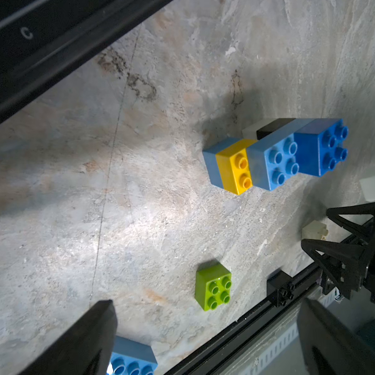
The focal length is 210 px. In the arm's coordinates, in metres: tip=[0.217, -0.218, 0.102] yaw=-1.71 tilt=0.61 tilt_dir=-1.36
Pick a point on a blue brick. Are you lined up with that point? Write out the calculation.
Blue brick: at (132, 360)
Where the gripper would land if lowered straight down: (141, 228)
Gap right in the image ≈ -0.021 m
Gap up in the image ≈ -0.100 m
Image right, in the arm's axes = (cos(yaw), sin(yaw)) = (cos(-1.71), sin(-1.71)) = (-0.139, -0.990)
Image up, in the arm's axes = (-sin(yaw), cos(yaw)) = (0.990, -0.139)
Move = gap right · image right + gap up · image up = -0.021 · (-0.139, -0.990) + (-0.100) · (0.990, -0.139) = (-0.096, 0.035) m
Target = tip + move = (0.217, -0.218) + (-0.096, 0.035) = (0.121, -0.183) m
Length of the move = √((-0.096)² + 0.035²) = 0.102 m
Lined up (within 0.02 m)? 0.102 ≥ 0.02, so no
